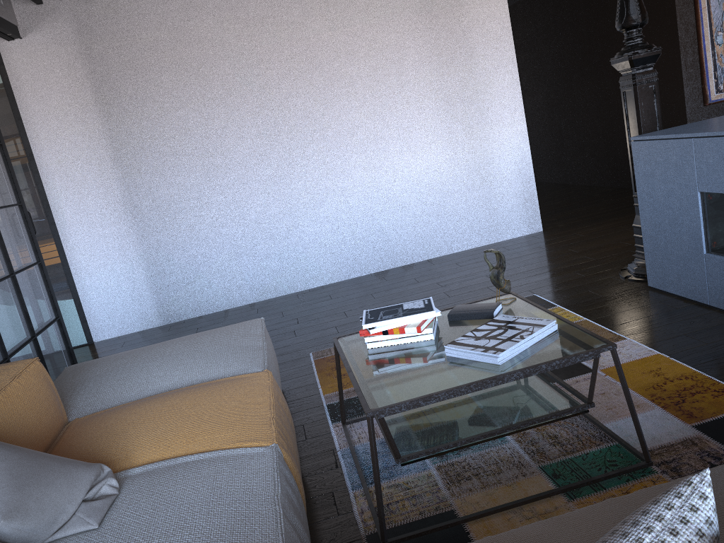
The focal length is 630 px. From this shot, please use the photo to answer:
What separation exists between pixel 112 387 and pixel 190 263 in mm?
2682

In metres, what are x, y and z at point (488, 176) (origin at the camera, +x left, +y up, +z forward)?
(-1.10, 0.86, 5.43)

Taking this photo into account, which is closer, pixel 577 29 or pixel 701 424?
pixel 701 424

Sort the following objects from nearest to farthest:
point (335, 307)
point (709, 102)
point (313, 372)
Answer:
point (313, 372), point (335, 307), point (709, 102)

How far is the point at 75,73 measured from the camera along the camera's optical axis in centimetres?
474

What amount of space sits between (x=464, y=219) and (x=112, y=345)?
3080mm

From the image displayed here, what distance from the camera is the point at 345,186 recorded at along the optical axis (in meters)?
5.23

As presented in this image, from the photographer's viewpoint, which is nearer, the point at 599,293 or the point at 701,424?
the point at 701,424

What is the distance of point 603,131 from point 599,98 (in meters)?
0.37

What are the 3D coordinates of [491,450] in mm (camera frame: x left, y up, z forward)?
(-448, -606, 2176)

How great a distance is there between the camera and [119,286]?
16.6 ft

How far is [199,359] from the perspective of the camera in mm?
2648

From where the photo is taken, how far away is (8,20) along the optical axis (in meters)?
4.45

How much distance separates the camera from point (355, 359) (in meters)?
2.18

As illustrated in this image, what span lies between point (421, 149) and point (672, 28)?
8.26ft

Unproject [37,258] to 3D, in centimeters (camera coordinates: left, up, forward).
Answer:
(205, 11, 396)

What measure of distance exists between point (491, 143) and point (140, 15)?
2.98 meters

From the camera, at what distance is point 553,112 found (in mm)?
8017

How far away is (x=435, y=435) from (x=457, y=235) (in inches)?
144

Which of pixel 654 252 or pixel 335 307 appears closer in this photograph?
pixel 654 252

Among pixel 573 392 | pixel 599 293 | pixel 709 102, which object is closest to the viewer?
pixel 573 392

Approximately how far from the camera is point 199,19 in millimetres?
4821

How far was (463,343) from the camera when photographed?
201 cm
